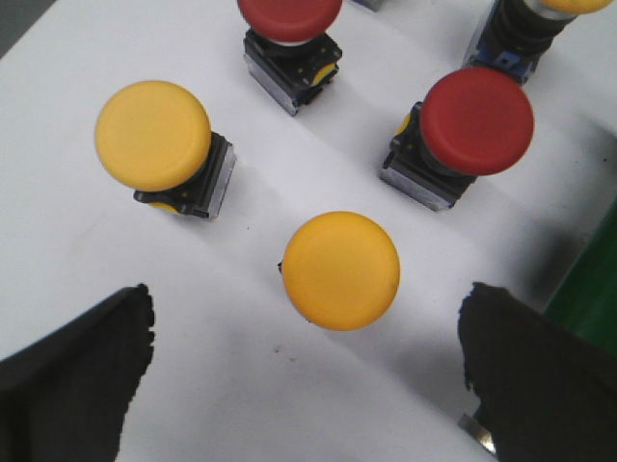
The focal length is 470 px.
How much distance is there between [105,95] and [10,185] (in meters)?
0.062

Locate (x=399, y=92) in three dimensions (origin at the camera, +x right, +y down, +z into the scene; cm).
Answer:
(4.6, -6.0, 24.2)

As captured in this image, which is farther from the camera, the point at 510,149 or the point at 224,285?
the point at 224,285

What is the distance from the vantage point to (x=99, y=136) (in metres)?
0.158

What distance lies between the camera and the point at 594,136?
240 millimetres

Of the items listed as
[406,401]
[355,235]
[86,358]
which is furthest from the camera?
[406,401]

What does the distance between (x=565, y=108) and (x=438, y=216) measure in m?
0.087

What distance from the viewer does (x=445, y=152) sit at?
6.30 inches

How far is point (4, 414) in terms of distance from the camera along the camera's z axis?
0.065 m

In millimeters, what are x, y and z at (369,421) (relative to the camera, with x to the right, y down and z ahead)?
(27, 95, 214)

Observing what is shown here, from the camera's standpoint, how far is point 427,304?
0.224 meters

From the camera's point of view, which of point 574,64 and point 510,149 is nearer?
point 510,149

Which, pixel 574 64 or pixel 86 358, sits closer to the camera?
pixel 86 358

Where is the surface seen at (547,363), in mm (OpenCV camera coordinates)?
(43, 28, 87)

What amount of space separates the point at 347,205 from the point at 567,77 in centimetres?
13.2

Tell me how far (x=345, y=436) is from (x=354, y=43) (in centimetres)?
19.1

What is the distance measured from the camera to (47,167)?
0.758 feet

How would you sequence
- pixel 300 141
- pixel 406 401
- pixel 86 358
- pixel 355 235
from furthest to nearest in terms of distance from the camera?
1. pixel 300 141
2. pixel 406 401
3. pixel 355 235
4. pixel 86 358

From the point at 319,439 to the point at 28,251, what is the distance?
160 mm

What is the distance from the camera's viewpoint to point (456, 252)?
22.9 centimetres

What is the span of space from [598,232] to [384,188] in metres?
0.093

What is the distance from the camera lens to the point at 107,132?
158 mm

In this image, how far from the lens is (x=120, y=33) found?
244 mm
